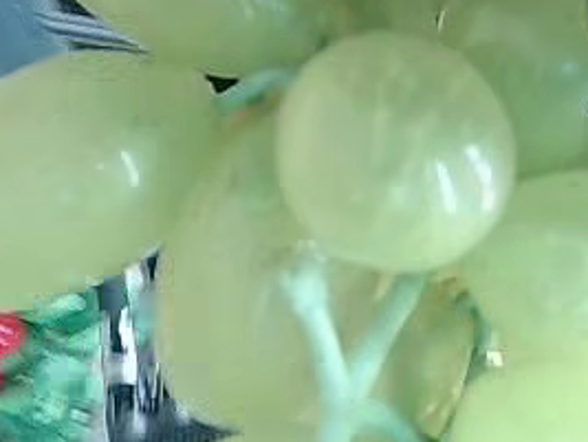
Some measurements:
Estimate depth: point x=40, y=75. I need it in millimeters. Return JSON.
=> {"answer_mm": 84}
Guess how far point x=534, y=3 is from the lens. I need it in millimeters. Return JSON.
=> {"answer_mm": 80}
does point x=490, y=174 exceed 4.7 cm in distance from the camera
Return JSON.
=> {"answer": true}
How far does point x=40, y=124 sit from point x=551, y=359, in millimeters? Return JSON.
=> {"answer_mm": 61}
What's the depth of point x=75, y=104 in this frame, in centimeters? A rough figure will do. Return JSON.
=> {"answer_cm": 8}
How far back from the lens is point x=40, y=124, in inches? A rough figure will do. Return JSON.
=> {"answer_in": 3}
